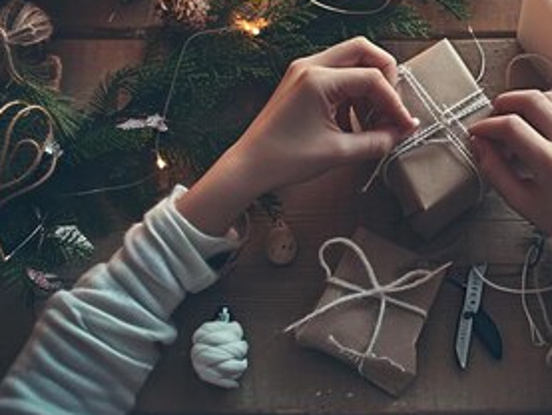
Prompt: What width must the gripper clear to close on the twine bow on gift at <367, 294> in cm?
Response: 10.5 centimetres.

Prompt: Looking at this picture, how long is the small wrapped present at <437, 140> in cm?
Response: 11.7 centimetres.

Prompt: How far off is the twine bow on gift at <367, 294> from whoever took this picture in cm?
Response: 94.7 centimetres.

